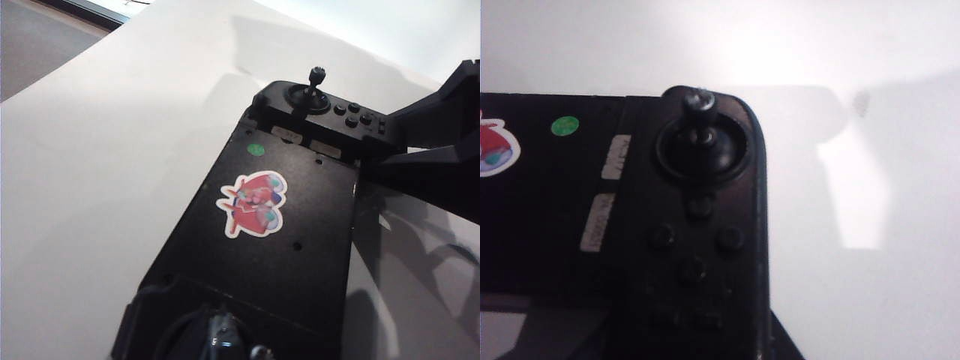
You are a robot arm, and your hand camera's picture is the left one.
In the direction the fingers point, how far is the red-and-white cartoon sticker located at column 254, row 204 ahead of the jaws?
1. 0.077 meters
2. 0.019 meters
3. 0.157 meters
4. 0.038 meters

1.

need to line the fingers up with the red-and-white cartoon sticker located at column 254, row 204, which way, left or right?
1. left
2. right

2.

